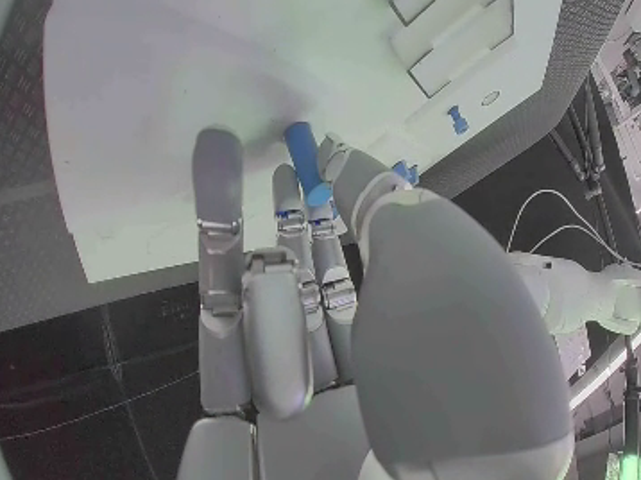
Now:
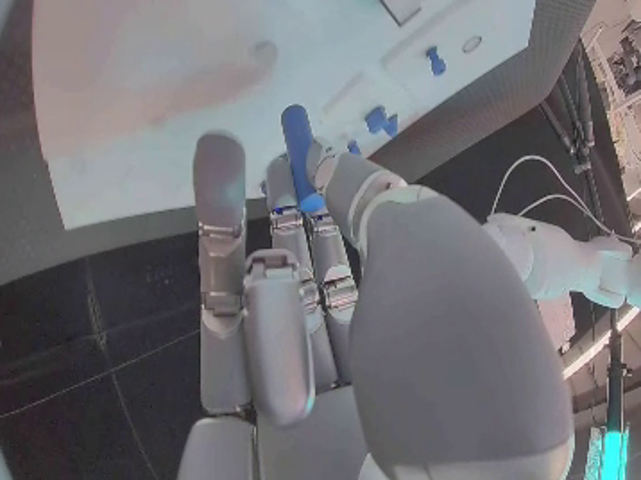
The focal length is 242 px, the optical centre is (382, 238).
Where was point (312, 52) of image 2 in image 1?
[341, 121]
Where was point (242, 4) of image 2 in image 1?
[275, 82]
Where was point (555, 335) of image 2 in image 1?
[571, 360]
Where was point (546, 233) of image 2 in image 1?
[562, 269]
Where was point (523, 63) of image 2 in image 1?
[536, 103]
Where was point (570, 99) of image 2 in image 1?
[579, 126]
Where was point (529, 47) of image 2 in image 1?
[542, 89]
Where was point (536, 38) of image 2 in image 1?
[549, 81]
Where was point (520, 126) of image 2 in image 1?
[531, 156]
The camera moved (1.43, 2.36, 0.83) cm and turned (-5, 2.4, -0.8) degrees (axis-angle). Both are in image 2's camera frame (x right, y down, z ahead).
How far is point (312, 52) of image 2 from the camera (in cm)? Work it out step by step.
Match in image 1: (341, 121)
Lens distortion: too large to triangulate
Depth by eye ≈ 14.7 cm
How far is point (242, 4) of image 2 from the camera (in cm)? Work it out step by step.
Match in image 1: (275, 82)
Lens distortion: too large to triangulate
Depth by eye ≈ 9.0 cm
